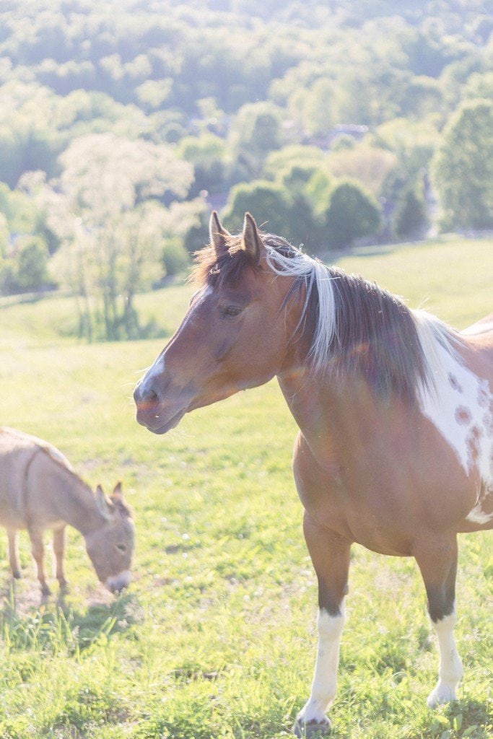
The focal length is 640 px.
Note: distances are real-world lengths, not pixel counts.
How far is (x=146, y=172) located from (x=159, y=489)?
25.4 meters

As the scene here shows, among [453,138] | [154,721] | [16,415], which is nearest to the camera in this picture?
[154,721]

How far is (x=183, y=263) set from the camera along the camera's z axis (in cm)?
3559

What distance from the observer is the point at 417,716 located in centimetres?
318

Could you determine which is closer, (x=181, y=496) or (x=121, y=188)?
(x=181, y=496)

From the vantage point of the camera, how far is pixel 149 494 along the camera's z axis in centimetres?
699

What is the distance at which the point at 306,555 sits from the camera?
209 inches

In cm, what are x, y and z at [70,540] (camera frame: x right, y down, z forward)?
(-172, 167, 627)

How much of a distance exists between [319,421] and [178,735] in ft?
5.93

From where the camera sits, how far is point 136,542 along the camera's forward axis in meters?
5.89

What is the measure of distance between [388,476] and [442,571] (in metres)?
0.57

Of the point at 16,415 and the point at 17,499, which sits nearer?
the point at 17,499

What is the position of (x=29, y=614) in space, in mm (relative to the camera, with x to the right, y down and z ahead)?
(-1625, 1833, 4812)

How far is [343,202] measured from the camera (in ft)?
138

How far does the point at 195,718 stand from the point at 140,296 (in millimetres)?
28643

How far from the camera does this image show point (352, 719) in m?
3.24

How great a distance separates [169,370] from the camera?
2389mm

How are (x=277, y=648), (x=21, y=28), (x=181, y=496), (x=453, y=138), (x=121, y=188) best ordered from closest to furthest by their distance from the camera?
(x=277, y=648) → (x=181, y=496) → (x=121, y=188) → (x=453, y=138) → (x=21, y=28)

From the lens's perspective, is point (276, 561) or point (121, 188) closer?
point (276, 561)

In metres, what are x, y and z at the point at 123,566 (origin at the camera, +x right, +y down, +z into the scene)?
(-0.99, 1.57, 5.15)

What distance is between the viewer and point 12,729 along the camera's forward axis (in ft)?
10.8

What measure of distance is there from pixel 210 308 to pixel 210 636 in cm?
265

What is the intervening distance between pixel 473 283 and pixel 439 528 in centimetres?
2200
